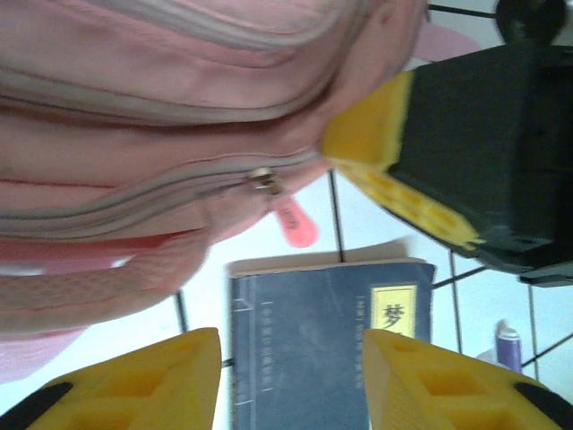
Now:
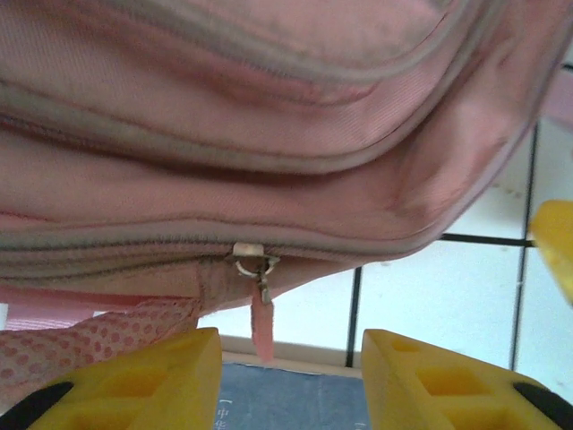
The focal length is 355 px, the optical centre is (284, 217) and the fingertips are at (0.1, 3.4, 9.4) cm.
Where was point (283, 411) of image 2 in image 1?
[307, 300]
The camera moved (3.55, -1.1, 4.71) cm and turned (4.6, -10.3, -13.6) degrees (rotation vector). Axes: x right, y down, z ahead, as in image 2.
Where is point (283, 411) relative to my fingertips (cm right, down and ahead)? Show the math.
Match in image 1: (307, 300)
Lens distortion: small
With the camera's turn undone = (307, 300) rotated by (-4.6, 10.3, 13.6) degrees = (348, 344)
Parallax in y = 344 - 411 = -67 px
Pixels from centre = 344 - 217 = 127 px
Depth = (focal length * move down - pixels from centre * move ahead) / parallax = (355 * (-1.1) - 127 * 4.71) / (-67) = (-390.5 - 598.17) / (-67) = -988.67 / (-67) = 14.8 cm
Right of the camera = (x - centre x) * depth / focal length = (283 - 284) * 14.8 / 355 = 0.0 cm
Down from the camera = (y - centre y) * depth / focal length = (411 - 217) * 14.8 / 355 = 8.1 cm
From the fingertips = (right, down, depth) - fingertips = (0.0, 8.1, 14.8) - (0.1, 3.4, 9.4) = (-0.1, 4.7, 5.4) cm
Between the fingers? no
